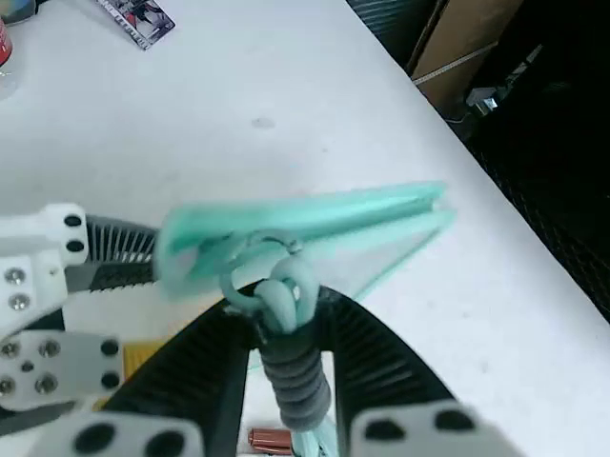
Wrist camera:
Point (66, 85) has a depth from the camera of 0.392 metres.
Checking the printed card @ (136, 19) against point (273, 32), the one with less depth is the printed card @ (136, 19).
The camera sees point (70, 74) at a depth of 0.398 metres.
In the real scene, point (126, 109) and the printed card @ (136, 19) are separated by 0.104 metres, point to point.
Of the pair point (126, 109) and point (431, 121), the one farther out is point (431, 121).
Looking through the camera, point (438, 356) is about 0.380 metres away.
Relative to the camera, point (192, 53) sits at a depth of 0.452 metres.
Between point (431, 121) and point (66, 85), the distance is 0.385 metres.
